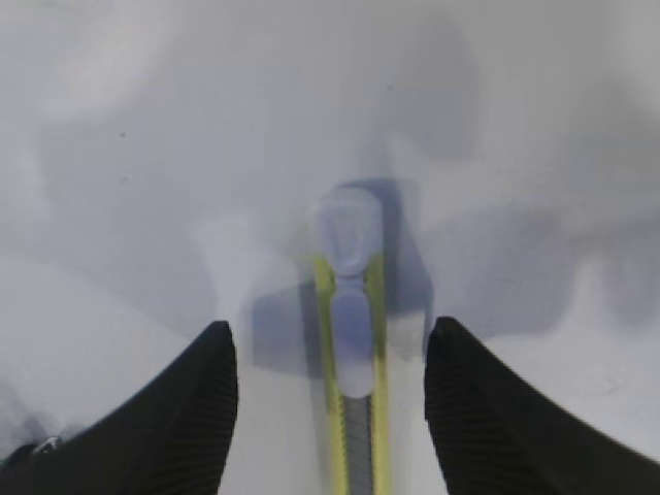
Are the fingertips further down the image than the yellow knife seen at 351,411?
no
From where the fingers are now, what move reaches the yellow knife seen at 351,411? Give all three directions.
right 1 centimetre, then down 2 centimetres, then back 1 centimetre
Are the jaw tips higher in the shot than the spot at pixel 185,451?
yes
